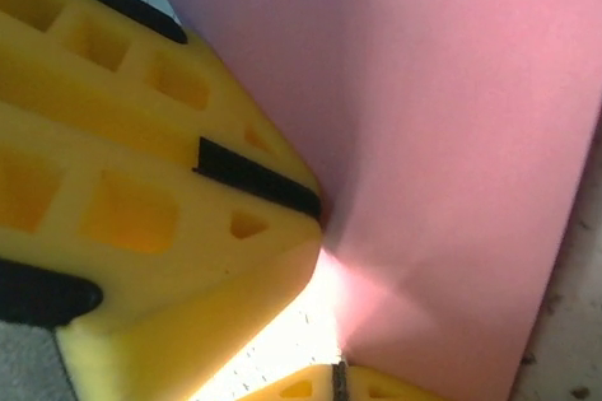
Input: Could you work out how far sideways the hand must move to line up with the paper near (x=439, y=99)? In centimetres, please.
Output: 1.1 cm to the right
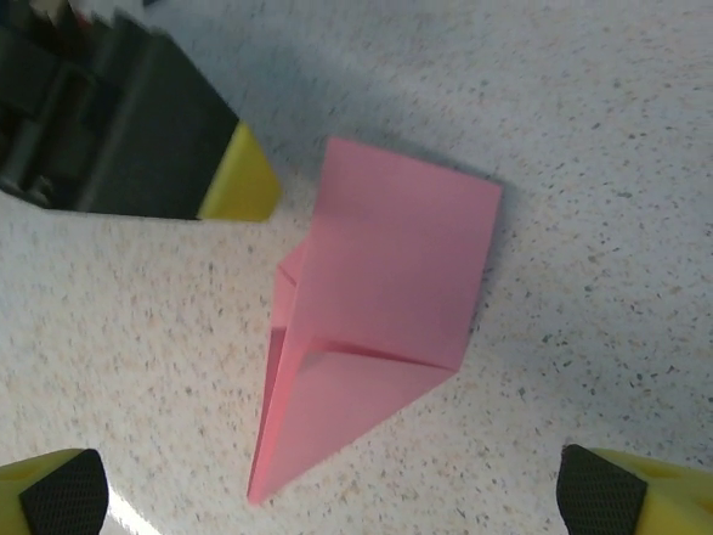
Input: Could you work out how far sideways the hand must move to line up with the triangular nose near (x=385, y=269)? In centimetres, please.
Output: 2.8 cm to the right
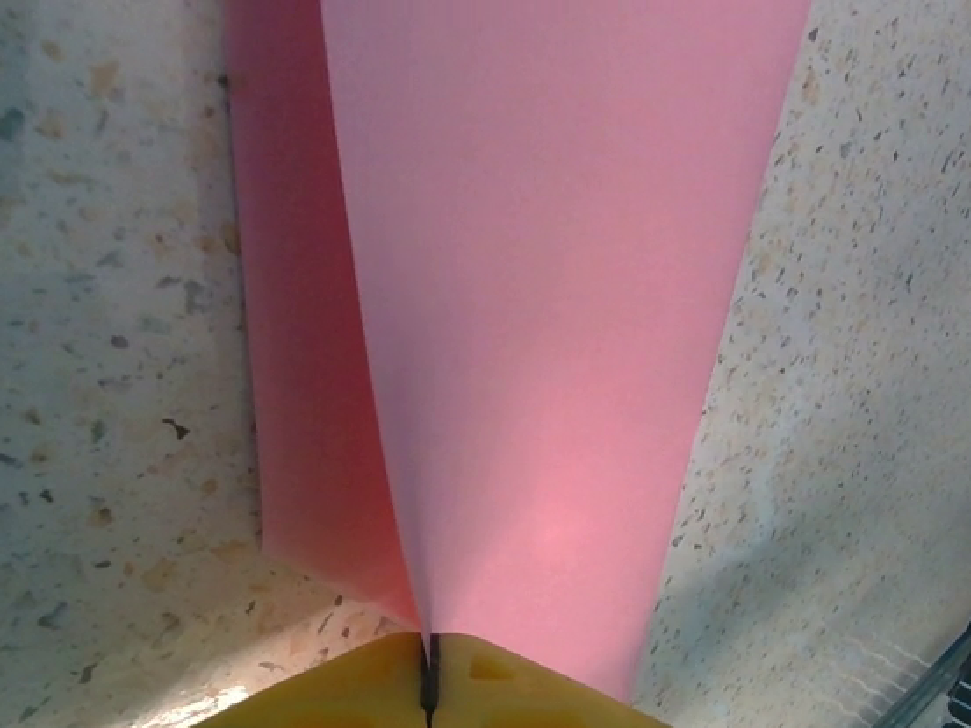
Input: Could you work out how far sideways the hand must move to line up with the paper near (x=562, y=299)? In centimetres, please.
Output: 2.0 cm to the right
